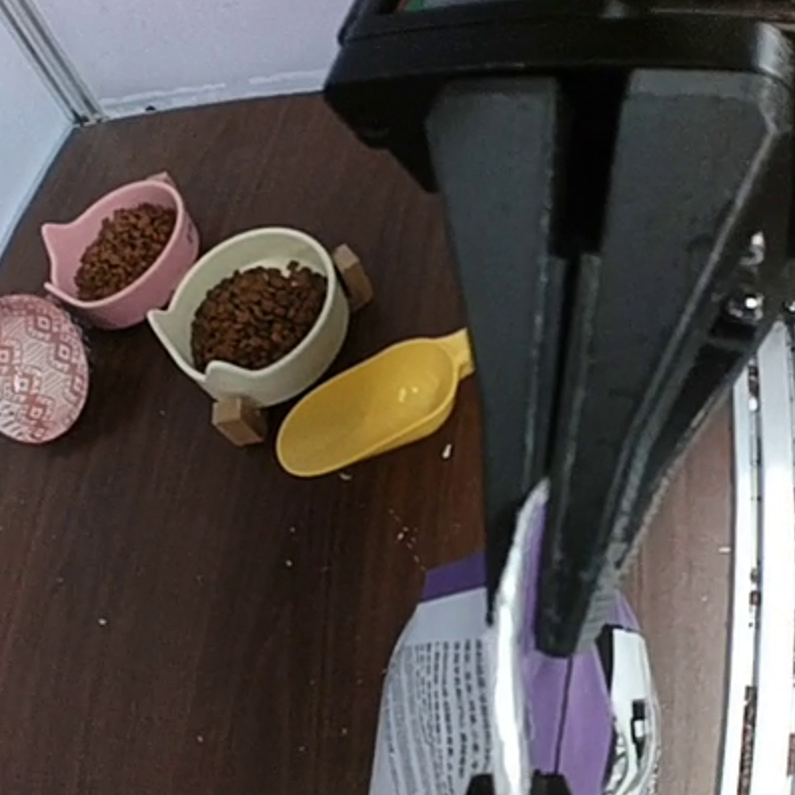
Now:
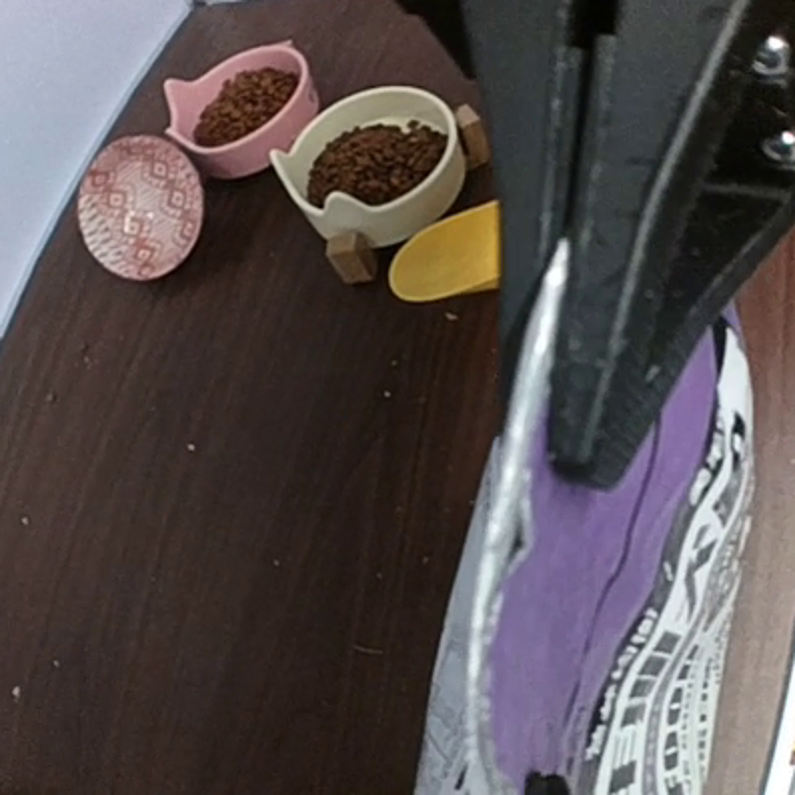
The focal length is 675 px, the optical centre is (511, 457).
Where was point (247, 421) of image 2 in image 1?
[154, 594]
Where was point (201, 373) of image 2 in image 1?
[103, 543]
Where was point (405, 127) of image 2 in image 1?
[285, 269]
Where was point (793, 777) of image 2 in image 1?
out of view
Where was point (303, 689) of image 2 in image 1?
out of view
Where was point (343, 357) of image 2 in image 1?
[241, 524]
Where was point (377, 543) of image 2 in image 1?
[295, 717]
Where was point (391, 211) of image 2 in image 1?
[275, 373]
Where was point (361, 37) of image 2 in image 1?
[240, 159]
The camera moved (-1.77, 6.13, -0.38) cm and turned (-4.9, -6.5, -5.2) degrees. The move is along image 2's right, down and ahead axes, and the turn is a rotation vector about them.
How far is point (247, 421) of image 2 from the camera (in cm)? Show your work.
Same point in image 1: (154, 594)
Lens distortion: too large to triangulate
Depth ≈ 44.2 cm
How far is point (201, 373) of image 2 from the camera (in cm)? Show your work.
Same point in image 1: (103, 543)
Lens distortion: too large to triangulate
Depth ≈ 46.1 cm
